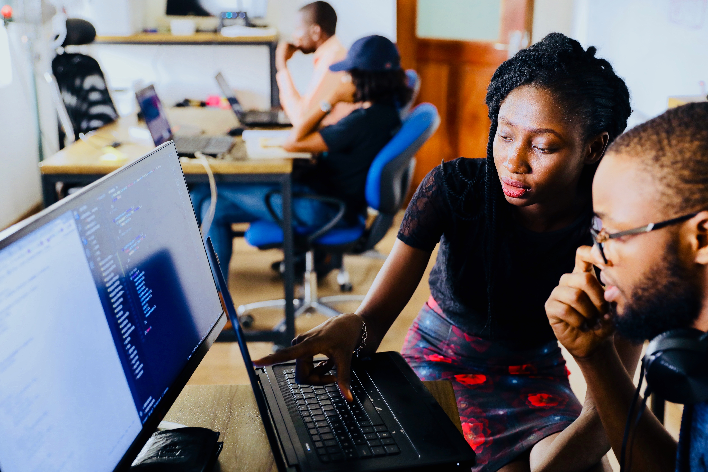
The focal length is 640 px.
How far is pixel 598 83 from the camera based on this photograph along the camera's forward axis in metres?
1.10

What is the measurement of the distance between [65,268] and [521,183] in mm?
749

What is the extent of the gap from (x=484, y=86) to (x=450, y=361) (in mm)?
2652

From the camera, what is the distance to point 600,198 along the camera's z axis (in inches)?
29.0

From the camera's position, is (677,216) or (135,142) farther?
(135,142)

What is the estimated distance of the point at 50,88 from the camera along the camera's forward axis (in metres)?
3.16

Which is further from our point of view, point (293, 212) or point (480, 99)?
point (480, 99)

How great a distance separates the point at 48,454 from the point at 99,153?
1904 millimetres

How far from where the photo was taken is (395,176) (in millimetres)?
2296

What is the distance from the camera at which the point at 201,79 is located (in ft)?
13.6

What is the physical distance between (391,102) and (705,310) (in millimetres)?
1822

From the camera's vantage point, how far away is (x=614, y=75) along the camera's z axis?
1128mm

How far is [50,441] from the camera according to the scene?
0.57 meters

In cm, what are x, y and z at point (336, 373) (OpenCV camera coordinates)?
(-3, 21, 95)

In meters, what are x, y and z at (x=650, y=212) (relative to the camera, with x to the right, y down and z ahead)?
(0.31, -0.02, 0.67)

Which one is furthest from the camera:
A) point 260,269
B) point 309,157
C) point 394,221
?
point 394,221

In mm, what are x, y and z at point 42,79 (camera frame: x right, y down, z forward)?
(-1864, -938, 3828)

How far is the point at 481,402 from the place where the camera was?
1.19 m

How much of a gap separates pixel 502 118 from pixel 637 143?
44 centimetres

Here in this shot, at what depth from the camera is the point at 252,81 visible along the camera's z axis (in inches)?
163

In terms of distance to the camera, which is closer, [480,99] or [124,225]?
[124,225]

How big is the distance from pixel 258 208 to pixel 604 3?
176 centimetres

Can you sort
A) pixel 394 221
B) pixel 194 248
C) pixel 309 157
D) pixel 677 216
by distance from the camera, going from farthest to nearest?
pixel 394 221 > pixel 309 157 > pixel 194 248 > pixel 677 216
